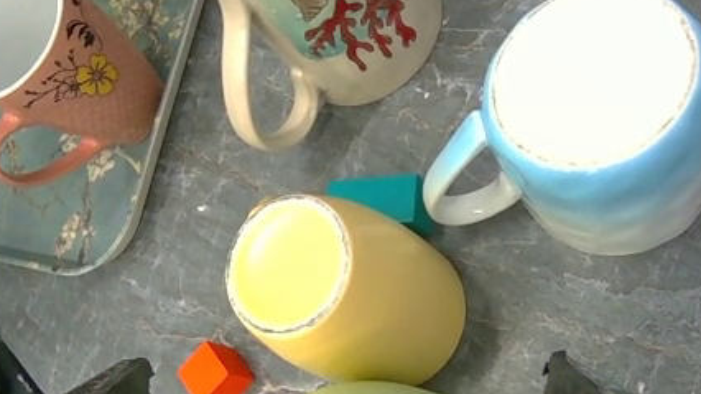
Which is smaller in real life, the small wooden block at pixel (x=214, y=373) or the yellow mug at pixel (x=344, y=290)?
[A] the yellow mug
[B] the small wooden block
[B]
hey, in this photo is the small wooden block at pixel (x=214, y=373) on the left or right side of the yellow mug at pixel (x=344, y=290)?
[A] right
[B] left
[B]
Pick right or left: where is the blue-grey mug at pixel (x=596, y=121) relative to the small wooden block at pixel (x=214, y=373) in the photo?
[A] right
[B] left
[A]
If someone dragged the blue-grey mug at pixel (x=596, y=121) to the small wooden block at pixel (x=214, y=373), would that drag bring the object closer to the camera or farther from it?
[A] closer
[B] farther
[B]
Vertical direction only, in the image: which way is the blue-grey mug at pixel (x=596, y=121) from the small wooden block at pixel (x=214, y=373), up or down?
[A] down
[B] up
[B]
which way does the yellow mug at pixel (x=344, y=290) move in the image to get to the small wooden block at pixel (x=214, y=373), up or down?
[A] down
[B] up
[A]
